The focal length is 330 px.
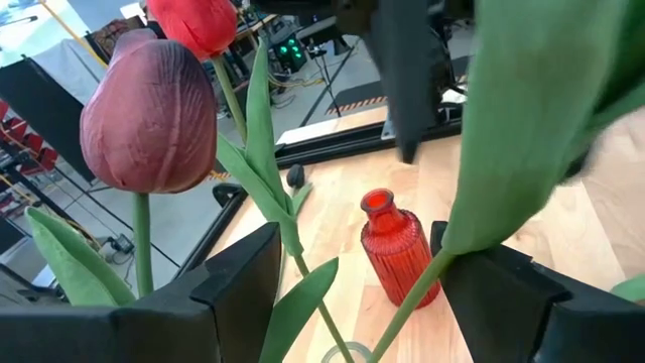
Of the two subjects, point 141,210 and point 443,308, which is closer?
point 141,210

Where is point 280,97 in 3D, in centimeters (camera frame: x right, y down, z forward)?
(-58.9, -116.2, 433.6)

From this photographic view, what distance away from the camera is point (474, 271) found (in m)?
0.080

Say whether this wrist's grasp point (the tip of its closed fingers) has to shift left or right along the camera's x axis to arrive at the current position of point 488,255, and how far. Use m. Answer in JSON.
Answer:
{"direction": "right", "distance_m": 0.029}

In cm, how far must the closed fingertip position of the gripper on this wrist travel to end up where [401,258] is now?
19.8

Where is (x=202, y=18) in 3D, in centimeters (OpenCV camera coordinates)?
(-5.7, -7.7, 15.0)

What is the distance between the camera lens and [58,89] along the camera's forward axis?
439.9cm

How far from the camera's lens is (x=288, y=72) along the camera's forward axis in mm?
4956

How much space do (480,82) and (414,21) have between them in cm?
3.2

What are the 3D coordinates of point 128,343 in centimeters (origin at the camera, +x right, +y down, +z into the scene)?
(-2.3, 1.9, 3.8)

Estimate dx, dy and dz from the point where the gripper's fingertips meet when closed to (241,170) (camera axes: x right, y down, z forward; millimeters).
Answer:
(-49, -26, 42)

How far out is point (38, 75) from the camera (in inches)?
168.28

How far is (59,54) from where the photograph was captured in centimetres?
448.6

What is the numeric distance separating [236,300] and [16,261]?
3927 millimetres

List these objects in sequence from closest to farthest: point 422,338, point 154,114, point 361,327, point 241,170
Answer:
point 154,114, point 241,170, point 422,338, point 361,327

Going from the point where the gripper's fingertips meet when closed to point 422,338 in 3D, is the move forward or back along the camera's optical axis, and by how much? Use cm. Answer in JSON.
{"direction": "forward", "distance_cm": 19.5}

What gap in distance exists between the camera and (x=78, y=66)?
15.076 feet

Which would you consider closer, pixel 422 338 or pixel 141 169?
pixel 141 169

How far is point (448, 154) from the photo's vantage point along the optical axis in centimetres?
50.4

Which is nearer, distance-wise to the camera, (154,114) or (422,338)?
(154,114)

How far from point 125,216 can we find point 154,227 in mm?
613

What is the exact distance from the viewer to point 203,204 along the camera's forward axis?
9.540 feet

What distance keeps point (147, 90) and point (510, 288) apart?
10.1 cm

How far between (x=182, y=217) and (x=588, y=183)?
2965 millimetres

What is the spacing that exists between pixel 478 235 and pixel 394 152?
1.656 feet

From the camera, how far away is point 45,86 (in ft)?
14.182

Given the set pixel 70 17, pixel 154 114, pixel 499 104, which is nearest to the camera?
pixel 499 104
